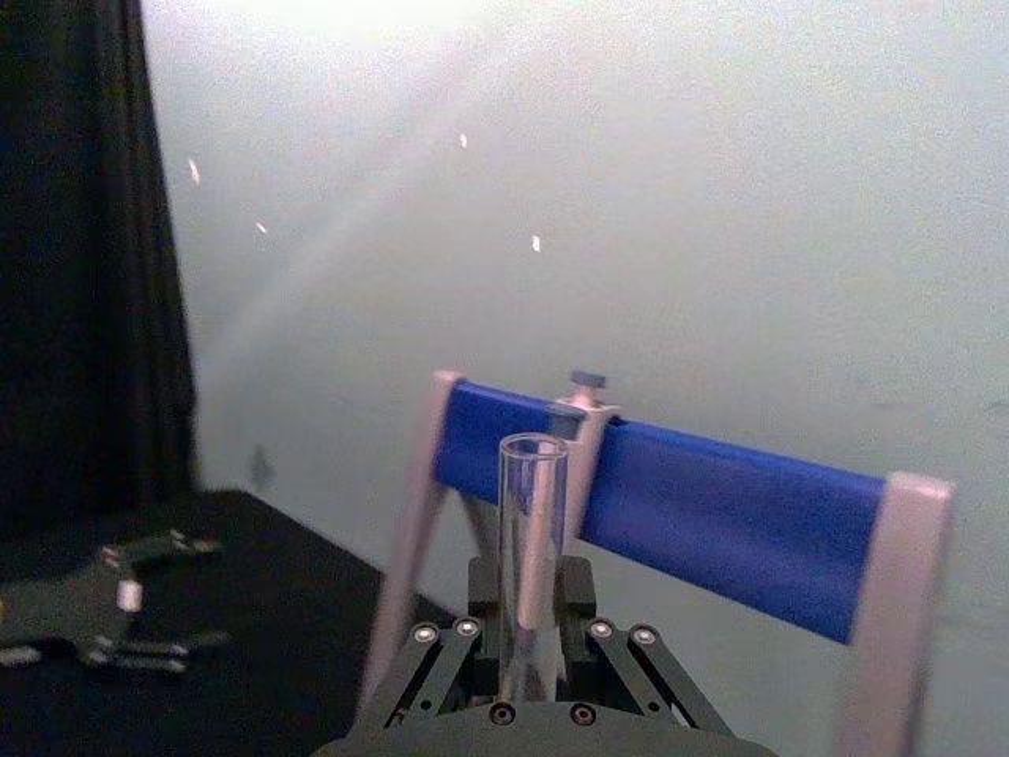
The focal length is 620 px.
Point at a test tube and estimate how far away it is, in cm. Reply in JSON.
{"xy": [541, 489], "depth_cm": 13.9}
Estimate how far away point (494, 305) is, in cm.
52.5
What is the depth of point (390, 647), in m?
0.414
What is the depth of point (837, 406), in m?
0.356
